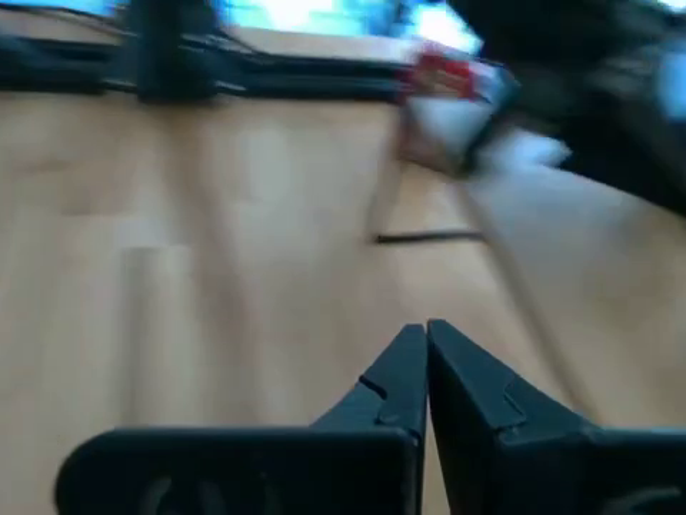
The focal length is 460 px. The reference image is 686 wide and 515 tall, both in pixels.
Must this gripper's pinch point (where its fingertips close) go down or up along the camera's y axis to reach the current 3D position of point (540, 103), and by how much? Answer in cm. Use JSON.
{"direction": "up", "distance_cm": 8.8}

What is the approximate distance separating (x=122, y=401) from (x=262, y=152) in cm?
28.0

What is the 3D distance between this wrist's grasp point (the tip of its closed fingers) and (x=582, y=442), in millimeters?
72

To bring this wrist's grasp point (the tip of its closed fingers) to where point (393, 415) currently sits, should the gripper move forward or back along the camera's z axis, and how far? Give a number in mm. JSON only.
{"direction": "back", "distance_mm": 46}

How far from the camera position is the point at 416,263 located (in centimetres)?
42.4

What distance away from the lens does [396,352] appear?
0.084m

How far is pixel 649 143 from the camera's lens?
0.204m

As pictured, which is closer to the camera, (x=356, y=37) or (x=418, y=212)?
(x=418, y=212)

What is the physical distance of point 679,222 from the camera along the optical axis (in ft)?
0.916

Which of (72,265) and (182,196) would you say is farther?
(182,196)

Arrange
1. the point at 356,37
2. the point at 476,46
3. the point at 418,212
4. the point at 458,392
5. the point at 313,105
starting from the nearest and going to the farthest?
1. the point at 458,392
2. the point at 476,46
3. the point at 418,212
4. the point at 313,105
5. the point at 356,37

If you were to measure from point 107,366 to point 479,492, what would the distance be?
12.30 inches

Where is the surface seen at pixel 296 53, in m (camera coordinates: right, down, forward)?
(-0.060, -0.271, 0.623)

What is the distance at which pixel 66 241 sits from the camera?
1.256ft

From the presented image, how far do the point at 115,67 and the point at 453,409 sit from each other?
1.827 ft

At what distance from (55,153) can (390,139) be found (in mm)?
338

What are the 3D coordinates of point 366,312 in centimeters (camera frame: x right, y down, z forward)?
(2.0, 4.5, 38.1)

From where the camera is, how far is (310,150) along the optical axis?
0.510m

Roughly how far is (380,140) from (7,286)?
1.237ft

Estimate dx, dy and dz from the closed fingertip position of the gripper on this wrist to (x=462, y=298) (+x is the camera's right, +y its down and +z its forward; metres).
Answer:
(0.086, 0.018, 0.297)

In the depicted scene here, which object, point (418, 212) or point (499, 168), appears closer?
point (499, 168)

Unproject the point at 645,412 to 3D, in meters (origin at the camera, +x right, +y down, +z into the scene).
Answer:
(0.129, 0.066, 0.186)

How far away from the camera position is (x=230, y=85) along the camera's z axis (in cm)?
53.4

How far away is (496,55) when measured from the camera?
0.224 metres

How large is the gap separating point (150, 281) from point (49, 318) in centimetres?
6.8

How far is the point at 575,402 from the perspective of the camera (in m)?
0.187

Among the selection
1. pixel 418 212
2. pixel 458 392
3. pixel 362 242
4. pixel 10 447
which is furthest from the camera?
pixel 418 212
